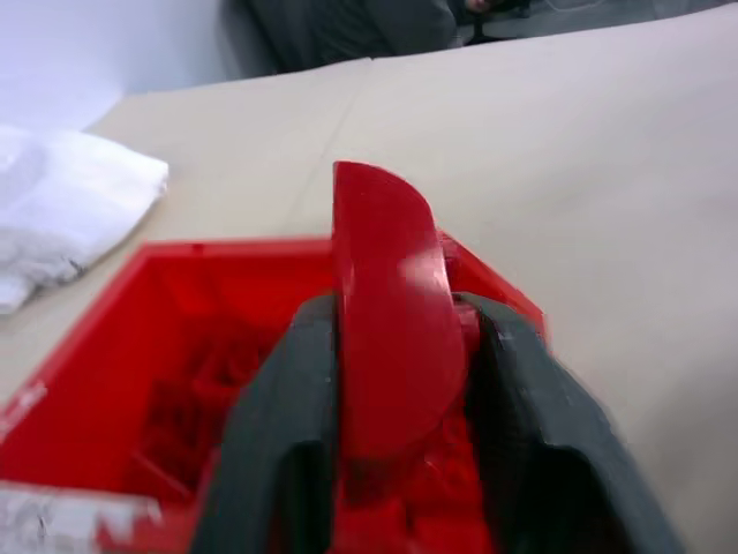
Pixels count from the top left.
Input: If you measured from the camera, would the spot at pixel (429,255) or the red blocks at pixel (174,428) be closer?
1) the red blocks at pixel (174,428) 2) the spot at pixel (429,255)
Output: 2)
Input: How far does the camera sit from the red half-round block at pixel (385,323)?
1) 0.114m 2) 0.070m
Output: 2)
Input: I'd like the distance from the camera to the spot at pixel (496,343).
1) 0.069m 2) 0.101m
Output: 1)
